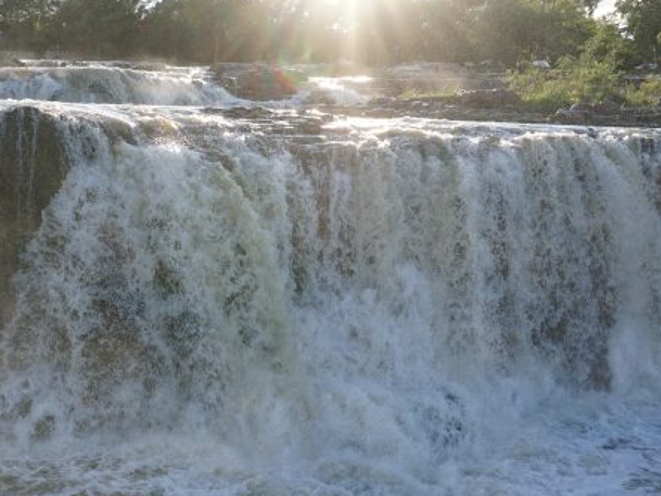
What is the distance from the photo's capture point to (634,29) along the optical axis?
1676 inches

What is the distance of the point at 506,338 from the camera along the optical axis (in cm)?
1359

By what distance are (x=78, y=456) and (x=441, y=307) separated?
17.9 ft

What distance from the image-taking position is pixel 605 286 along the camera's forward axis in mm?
14719

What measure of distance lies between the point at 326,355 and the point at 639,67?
3146 cm

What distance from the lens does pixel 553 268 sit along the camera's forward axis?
14.3 m

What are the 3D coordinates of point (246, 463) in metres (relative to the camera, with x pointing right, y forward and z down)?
(-0.95, 10.43, 2.43)

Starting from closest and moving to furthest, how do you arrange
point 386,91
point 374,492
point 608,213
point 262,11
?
point 374,492, point 608,213, point 386,91, point 262,11

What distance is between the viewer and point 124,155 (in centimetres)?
1196

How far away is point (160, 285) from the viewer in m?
11.8

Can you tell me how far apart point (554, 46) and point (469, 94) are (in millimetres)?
20560

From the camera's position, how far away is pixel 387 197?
13238mm

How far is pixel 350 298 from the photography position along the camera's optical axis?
1278 centimetres

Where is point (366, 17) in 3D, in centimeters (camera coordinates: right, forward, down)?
(144, 4277, -998)

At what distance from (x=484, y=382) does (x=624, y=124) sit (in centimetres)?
815

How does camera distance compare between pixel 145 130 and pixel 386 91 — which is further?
pixel 386 91

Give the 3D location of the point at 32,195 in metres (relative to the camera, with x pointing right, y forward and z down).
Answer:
(-3.73, 11.51, -0.66)

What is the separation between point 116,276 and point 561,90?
50.1 feet

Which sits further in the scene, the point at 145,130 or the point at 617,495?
the point at 145,130

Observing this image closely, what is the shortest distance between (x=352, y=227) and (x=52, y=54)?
28976mm

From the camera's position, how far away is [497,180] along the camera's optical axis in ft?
45.8

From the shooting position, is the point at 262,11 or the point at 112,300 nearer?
the point at 112,300

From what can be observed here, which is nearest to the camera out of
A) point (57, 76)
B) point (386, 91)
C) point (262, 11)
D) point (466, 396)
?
point (466, 396)
